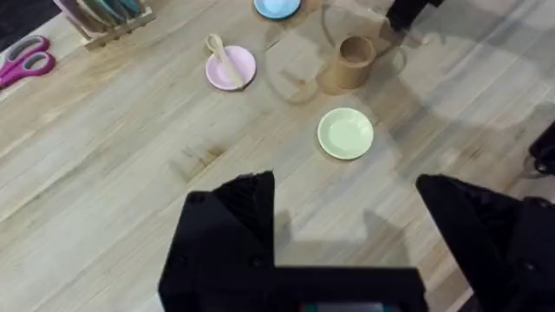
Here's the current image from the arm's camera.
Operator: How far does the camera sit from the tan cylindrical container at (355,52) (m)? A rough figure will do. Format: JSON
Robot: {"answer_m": 0.47}
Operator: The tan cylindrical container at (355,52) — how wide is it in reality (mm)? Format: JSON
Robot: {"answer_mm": 51}
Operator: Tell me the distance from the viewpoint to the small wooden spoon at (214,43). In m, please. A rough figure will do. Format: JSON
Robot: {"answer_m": 0.51}
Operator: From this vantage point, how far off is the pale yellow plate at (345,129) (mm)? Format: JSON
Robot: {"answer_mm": 462}
